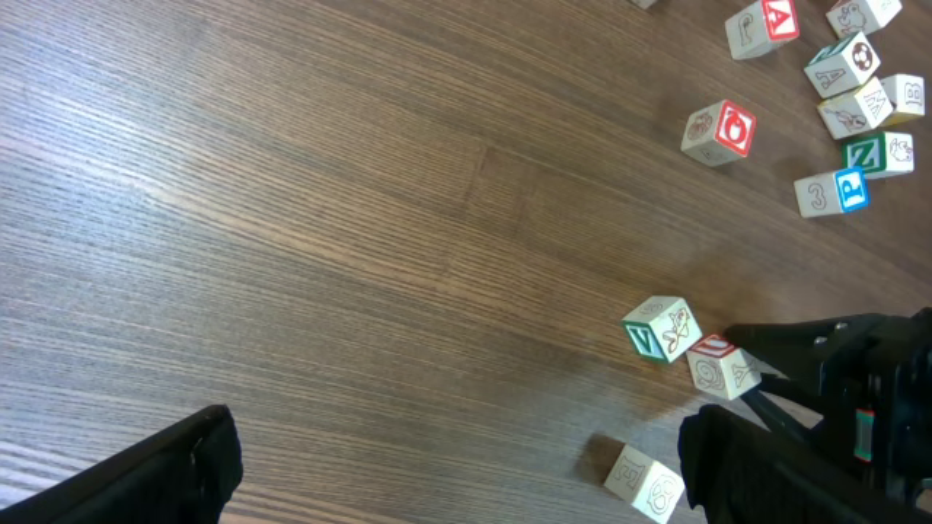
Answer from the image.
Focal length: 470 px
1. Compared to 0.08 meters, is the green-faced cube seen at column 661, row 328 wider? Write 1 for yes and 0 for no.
0
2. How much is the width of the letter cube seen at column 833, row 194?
2.9 centimeters.
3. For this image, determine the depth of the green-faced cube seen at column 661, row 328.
28.5 centimeters.
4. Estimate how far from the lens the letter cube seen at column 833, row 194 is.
33.8 centimeters.
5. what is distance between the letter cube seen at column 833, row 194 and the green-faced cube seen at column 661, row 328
18.0 centimeters.
